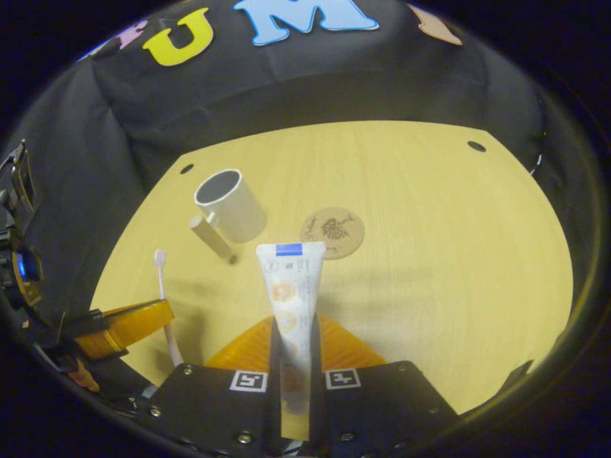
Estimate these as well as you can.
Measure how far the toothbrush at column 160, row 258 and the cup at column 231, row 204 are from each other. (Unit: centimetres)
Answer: Estimated: 12.3 centimetres.
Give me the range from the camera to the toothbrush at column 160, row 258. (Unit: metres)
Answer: The toothbrush at column 160, row 258 sits about 0.183 metres away.
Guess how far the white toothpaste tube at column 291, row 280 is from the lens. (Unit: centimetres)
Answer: Somewhere near 11.1 centimetres.
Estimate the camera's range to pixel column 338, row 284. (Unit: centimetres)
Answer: It's roughly 24.8 centimetres from the lens.
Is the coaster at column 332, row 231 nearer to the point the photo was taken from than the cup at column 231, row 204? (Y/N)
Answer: N
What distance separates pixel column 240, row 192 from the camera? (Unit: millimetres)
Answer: Estimated at 262 millimetres.
